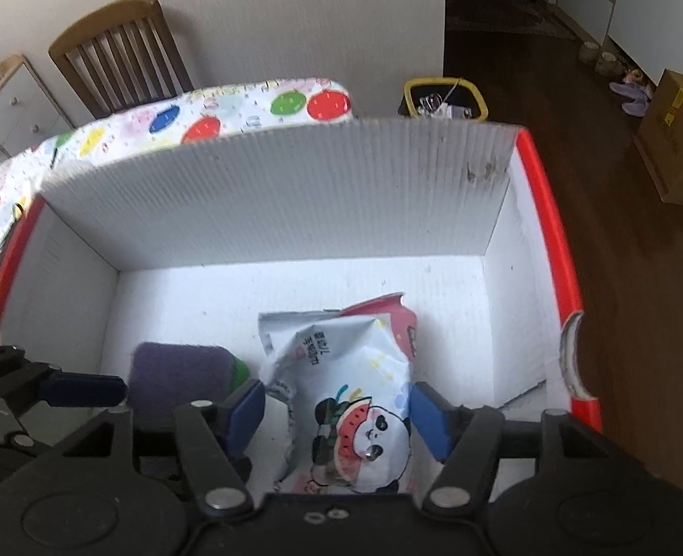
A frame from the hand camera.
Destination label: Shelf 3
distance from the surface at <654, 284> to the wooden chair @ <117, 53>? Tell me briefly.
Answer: Roughly 183.3cm in a straight line.
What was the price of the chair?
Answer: The photo cannot show that.
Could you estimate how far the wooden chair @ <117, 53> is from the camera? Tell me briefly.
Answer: 85.0cm from the camera.
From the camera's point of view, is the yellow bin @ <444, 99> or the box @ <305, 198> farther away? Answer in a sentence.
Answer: I think the yellow bin.
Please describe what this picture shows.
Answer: The picture shows a dark gripper with blue fingertips positioned over an open white box with red edges, which holds a packet decorated with a cartoon panda and a purple and green block-like item, in a room with furniture and a dark floor.
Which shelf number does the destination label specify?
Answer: The destination label specifies shelf 3.
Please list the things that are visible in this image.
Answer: Visible are a gripper, an open white box, a panda-printed packet, a purple and green block-like item, a wooden chair, a colourful dotted tablecloth, a bin with a yellow rim, slippers and a cardboard box.
